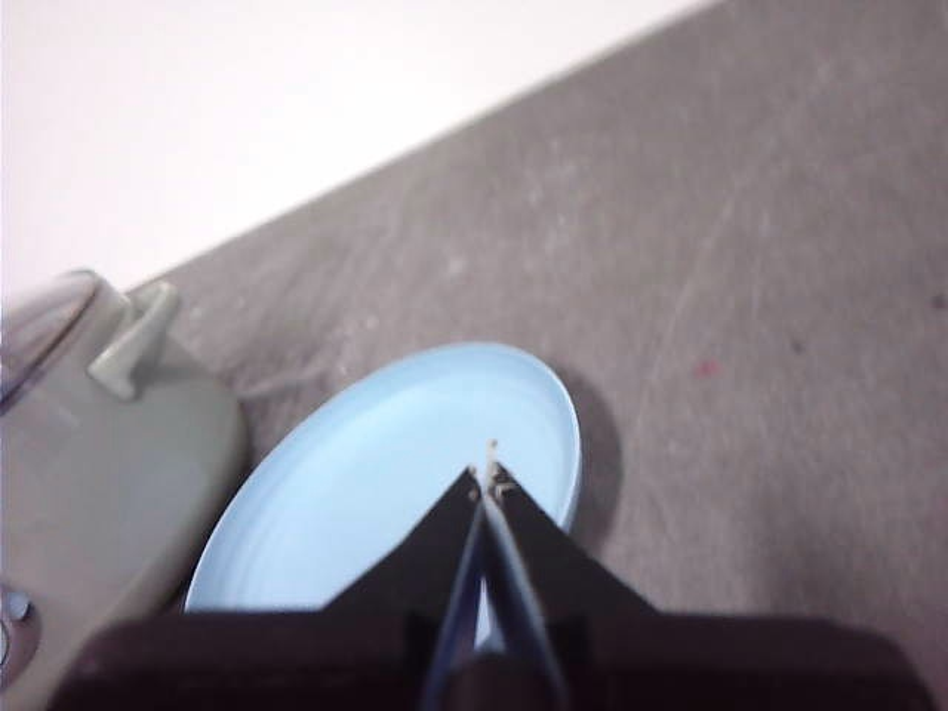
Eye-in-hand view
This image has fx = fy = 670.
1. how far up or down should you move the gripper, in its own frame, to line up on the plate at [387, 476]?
Down by 0.108 m.
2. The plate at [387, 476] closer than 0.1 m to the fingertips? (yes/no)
No.
